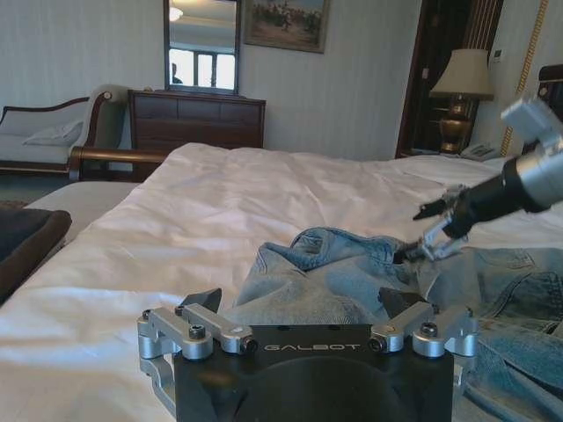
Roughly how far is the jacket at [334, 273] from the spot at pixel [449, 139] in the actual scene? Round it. 2.6 m
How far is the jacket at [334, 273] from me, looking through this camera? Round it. 0.4 m
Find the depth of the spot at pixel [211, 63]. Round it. 3.3 m
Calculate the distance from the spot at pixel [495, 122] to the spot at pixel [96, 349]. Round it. 2.8 m
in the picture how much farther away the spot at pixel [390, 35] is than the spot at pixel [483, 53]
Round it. 1.2 m
